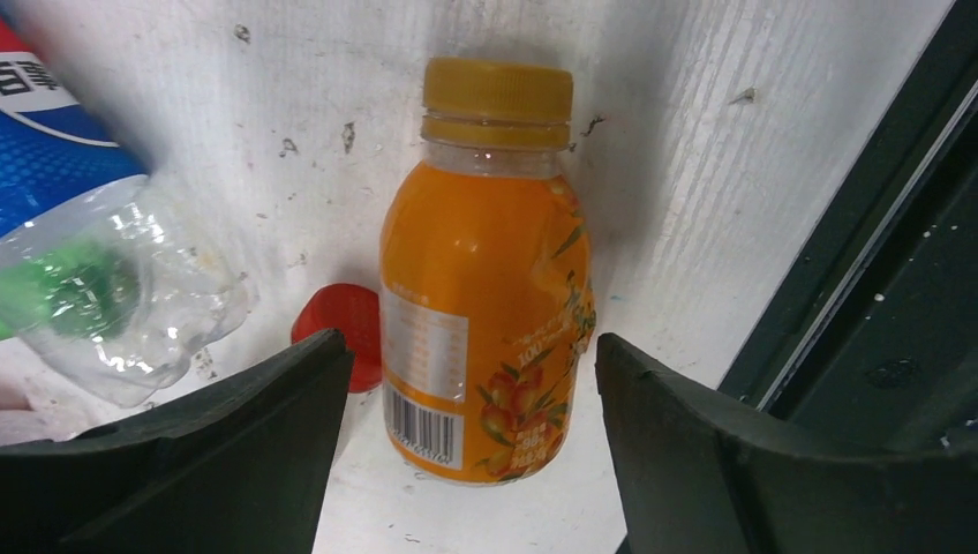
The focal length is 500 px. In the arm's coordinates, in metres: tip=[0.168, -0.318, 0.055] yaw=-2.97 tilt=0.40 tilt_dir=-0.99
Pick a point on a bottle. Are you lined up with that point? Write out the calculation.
Bottle: pixel (487, 299)
Where the gripper would land: (469, 339)
Error right in the picture ≈ 0.008 m
Error up in the picture ≈ 0.024 m
Picture right, in the arm's axes = (cos(yaw), sin(yaw)) = (cos(-2.97), sin(-2.97)) = (-0.985, -0.171)
Picture up, in the arm's axes = (-sin(yaw), cos(yaw)) = (0.171, -0.985)
Move = error right · picture right + error up · picture up = 0.008 · (-0.985, -0.171) + 0.024 · (0.171, -0.985) = (-0.004, -0.025) m
Target = tip + move = (0.168, -0.318) + (-0.004, -0.025) = (0.164, -0.343) m
Length of the move = √((-0.004)² + (-0.025)²) = 0.025 m
Lined up (within 0.02 m)? 0.025 ≥ 0.02, so no
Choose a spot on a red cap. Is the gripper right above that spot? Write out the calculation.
Red cap: pixel (340, 308)
Where the gripper would land: (469, 339)
Error right in the picture ≈ -0.052 m
Error up in the picture ≈ -0.009 m (measured parallel to the ground, though from here the point appears above the landing spot)
Picture right, in the arm's axes = (cos(yaw), sin(yaw)) = (cos(-2.97), sin(-2.97)) = (-0.985, -0.171)
Picture up, in the arm's axes = (-sin(yaw), cos(yaw)) = (0.171, -0.985)
Move = error right · picture right + error up · picture up = -0.052 · (-0.985, -0.171) + (-0.009) · (0.171, -0.985) = (0.050, 0.018) m
Target = tip + move = (0.168, -0.318) + (0.050, 0.018) = (0.218, -0.300) m
Length of the move = √(0.050² + 0.018²) = 0.053 m
Lined up (within 0.02 m)? 0.053 ≥ 0.02, so no
